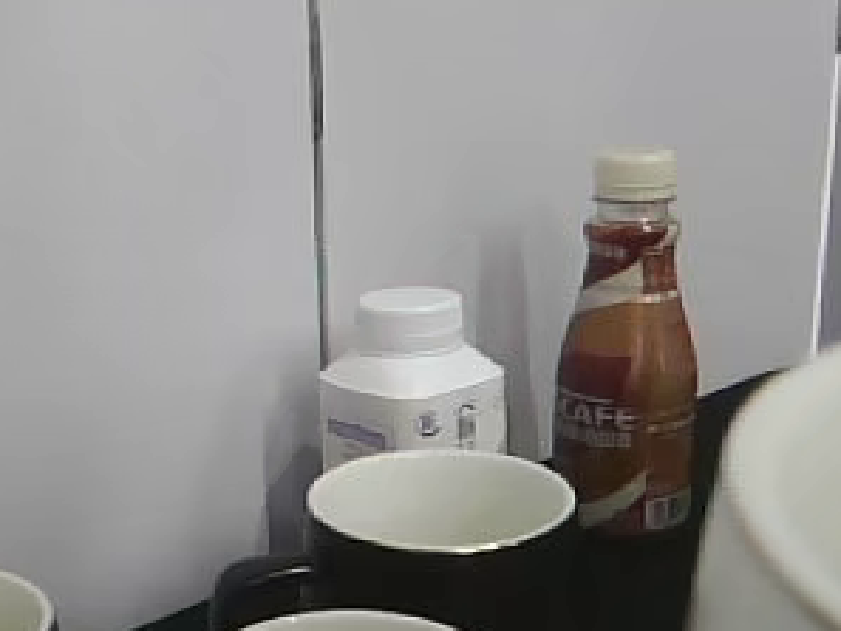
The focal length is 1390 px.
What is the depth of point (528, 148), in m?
0.626
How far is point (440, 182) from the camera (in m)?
0.594
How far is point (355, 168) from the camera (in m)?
0.559
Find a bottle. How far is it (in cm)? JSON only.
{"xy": [627, 380], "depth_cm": 56.5}
